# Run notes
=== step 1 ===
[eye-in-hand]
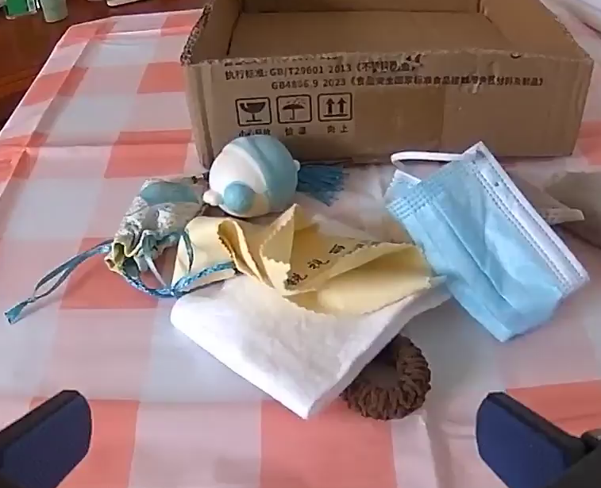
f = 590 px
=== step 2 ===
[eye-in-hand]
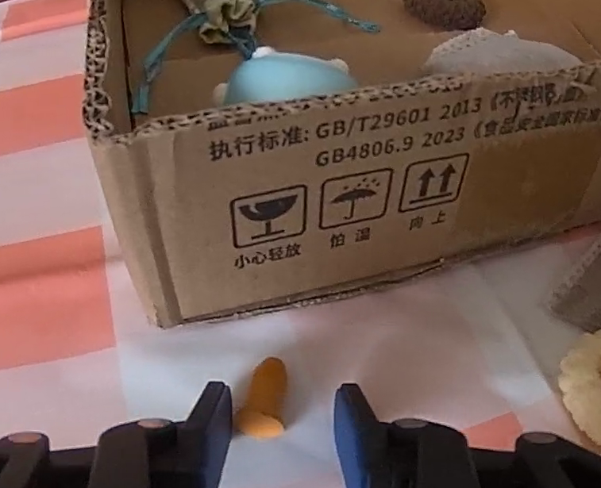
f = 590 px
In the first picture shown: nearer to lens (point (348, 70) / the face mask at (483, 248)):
face mask at (483, 248)
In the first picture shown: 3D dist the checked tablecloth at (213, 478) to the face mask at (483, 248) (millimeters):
160
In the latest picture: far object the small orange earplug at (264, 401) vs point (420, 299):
point (420, 299)
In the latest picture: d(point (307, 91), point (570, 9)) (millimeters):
220
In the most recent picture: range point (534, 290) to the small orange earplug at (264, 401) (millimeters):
105
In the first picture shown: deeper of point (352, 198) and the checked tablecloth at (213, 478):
point (352, 198)
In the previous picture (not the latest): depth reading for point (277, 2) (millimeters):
539
